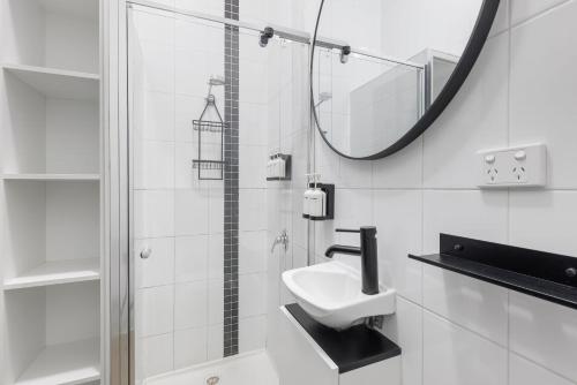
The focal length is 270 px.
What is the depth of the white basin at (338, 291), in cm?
92.1
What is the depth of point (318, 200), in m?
1.195
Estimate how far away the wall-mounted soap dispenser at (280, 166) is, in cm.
165.7
